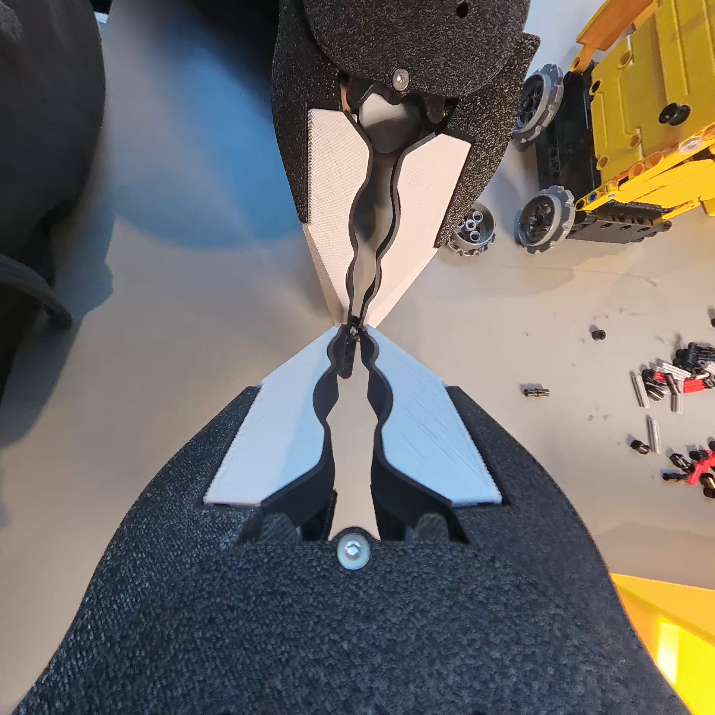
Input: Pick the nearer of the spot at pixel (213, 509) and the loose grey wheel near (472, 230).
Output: The spot at pixel (213, 509)
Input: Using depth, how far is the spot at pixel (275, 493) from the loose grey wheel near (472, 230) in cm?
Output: Approximately 19.8 cm
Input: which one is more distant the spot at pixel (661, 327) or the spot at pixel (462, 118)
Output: The spot at pixel (661, 327)
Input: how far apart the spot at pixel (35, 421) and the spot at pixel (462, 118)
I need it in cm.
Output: Approximately 25.6 cm
